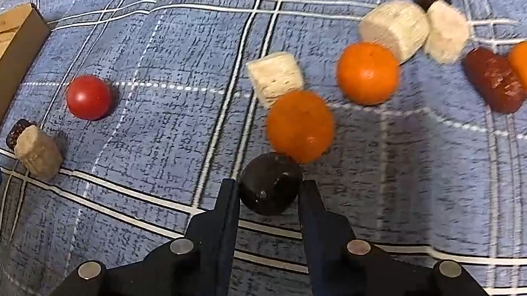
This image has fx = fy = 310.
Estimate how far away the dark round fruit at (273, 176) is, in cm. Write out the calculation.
True size ≈ 2.6 cm
Opposite edges: (253, 211), (285, 156)
Apparent size = sqrt((285 - 253)^2 + (211 - 156)^2) = 64 px
Depth = focal length * true size / apparent size = 310 * 2.6 / 64 = 12.6 cm
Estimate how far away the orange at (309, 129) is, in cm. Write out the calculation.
True size ≈ 3.2 cm
Opposite edges: (269, 108), (332, 141)
Apparent size = sqrt((332 - 269)^2 + (141 - 108)^2) = 71 px
Depth = focal length * true size / apparent size = 310 * 3.2 / 71 = 14.0 cm
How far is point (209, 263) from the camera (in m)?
0.072
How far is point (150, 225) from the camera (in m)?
0.139
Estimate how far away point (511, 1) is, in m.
0.176
